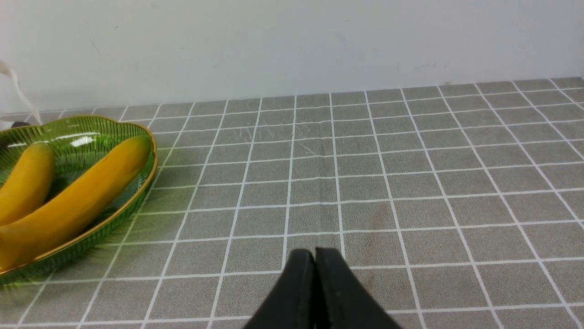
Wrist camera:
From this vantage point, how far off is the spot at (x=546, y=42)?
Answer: 541 mm.
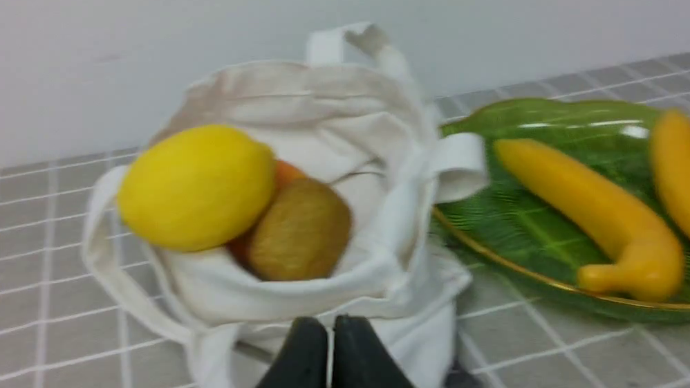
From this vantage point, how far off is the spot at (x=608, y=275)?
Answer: 335 mm.
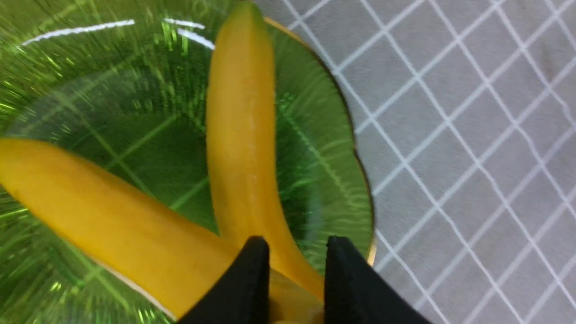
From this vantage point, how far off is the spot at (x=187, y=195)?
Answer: 236 mm.
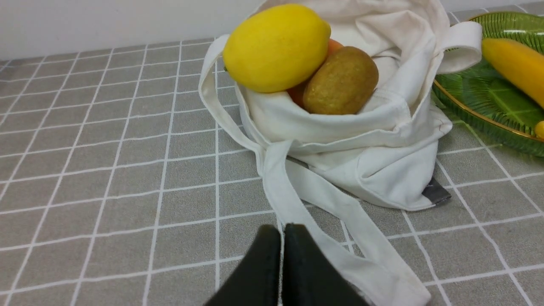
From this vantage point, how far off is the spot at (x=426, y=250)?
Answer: 265 mm.
